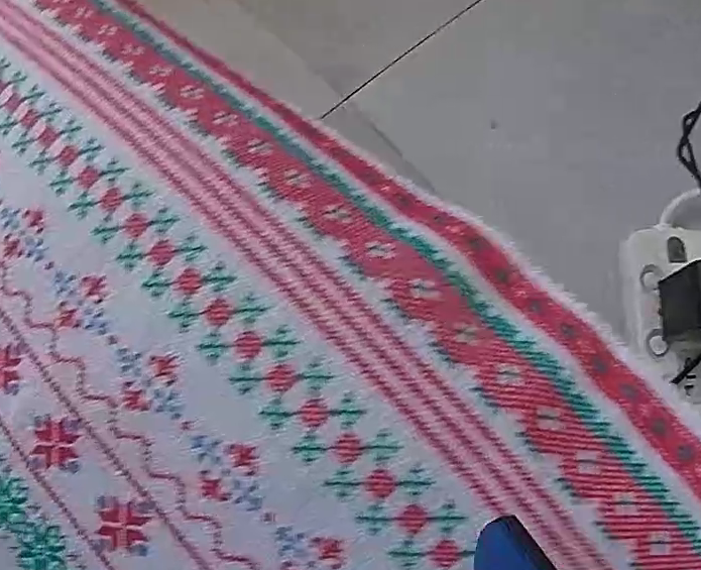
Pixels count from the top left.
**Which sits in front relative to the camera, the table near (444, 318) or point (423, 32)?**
the table near (444, 318)

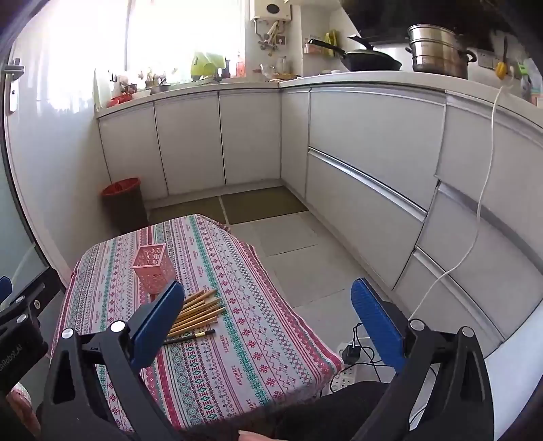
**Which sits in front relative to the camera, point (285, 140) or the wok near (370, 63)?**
the wok near (370, 63)

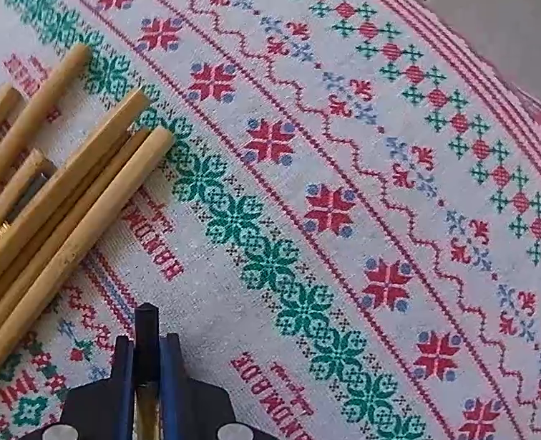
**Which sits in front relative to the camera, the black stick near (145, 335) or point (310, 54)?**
the black stick near (145, 335)

